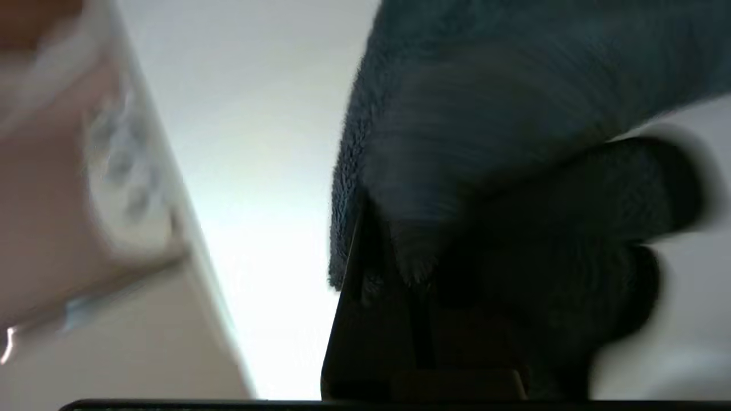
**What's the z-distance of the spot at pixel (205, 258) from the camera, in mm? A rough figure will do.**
304 mm

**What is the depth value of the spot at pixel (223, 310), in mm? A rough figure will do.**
313 mm

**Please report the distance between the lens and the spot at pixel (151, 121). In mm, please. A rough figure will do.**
275 mm

